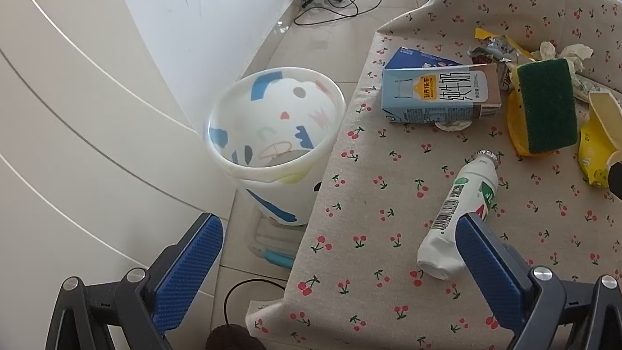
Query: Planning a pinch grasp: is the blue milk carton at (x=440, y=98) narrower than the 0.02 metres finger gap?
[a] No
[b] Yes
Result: a
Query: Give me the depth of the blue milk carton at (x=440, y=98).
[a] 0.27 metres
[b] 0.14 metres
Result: a
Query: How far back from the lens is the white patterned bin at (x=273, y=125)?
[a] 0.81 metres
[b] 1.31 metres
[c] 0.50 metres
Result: c
